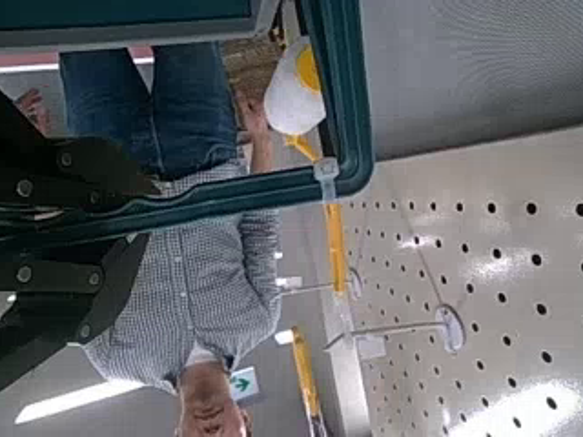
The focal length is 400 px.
Along the camera's viewing axis, pixel (179, 381) is 36.5 in out.
Measured from the camera, the farther of pixel (569, 284) and pixel (454, 42) is pixel (454, 42).
A straight line from pixel (374, 186) to pixel (179, 381) would be 30.3 in long.
For pixel (201, 172) versus pixel (374, 186), the deeper object is pixel (201, 172).
From the viewpoint of this photo, pixel (452, 215) is 10.5 in away.
In camera coordinates, pixel (265, 410) has a depth of 123.8 in.
